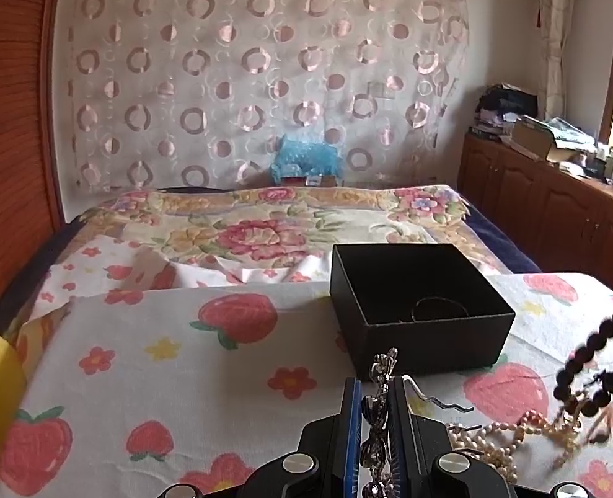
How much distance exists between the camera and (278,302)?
37.7 cm

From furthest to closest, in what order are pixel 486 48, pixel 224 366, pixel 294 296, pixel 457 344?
1. pixel 486 48
2. pixel 294 296
3. pixel 224 366
4. pixel 457 344

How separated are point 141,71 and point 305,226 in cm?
138.7

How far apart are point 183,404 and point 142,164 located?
2039 millimetres

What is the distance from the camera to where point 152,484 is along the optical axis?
0.19m

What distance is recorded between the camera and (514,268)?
3.424 feet

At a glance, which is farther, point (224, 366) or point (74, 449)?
point (224, 366)

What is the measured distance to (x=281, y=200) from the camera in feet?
4.68

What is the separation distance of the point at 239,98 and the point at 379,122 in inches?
31.50

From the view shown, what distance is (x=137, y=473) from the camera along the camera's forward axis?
19.9 centimetres

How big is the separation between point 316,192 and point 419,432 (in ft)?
4.66

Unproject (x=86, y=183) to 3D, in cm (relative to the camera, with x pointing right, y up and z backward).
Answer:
(-131.8, 41.7, -197.4)

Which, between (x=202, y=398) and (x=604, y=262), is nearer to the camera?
(x=202, y=398)

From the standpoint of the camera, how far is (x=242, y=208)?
135.6 centimetres

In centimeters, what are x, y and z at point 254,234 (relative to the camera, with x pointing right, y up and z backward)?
(-16.6, 4.8, -120.4)

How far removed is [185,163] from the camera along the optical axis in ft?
6.73

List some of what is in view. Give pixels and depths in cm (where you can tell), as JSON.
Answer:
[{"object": "pearl necklace", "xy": [512, 431]}, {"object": "floral bed", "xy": [264, 232], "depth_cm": 121.8}, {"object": "strawberry-print cloth", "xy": [190, 369], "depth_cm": 28.9}, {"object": "open black box", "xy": [423, 307], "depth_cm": 35.5}, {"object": "silver rhinestone hairpin", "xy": [379, 431], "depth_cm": 10.2}, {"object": "bracelet", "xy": [605, 363]}]

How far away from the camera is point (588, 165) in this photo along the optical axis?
149.0 cm
